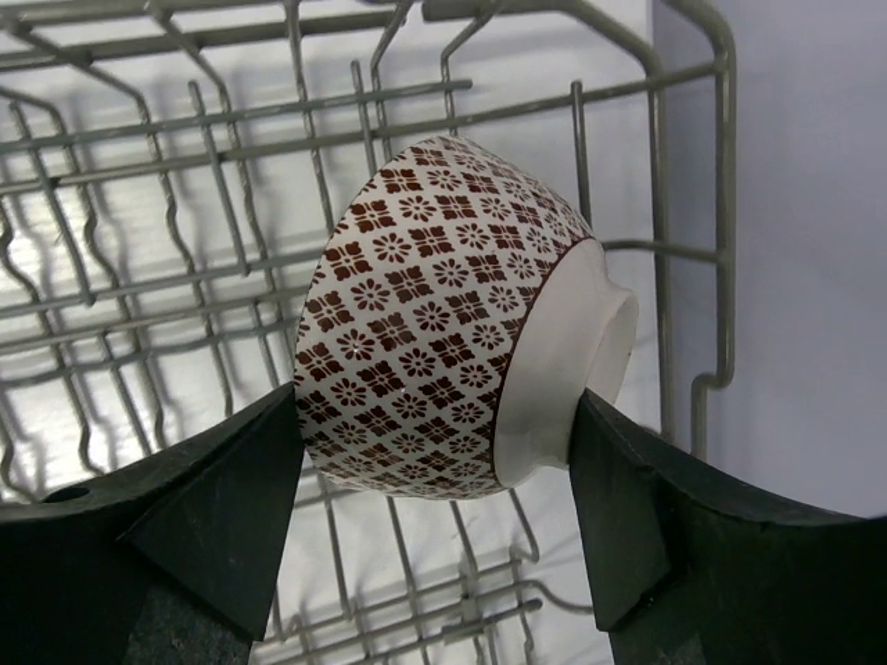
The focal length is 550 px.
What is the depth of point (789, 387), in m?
0.25
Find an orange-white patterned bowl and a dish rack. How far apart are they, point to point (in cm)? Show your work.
Orange-white patterned bowl: at (463, 315), depth ≈ 12.3 cm
Dish rack: at (115, 324), depth ≈ 21.6 cm
Offset in the image plane ≈ 13.7 cm
Depth offset = 21.6 − 12.3 = 9.3 cm
Distance = √(offset in the image plane² + depth offset²) = √(13.7² + 9.3²) = 16.6 cm
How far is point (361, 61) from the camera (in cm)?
21.6
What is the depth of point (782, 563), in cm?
5.0
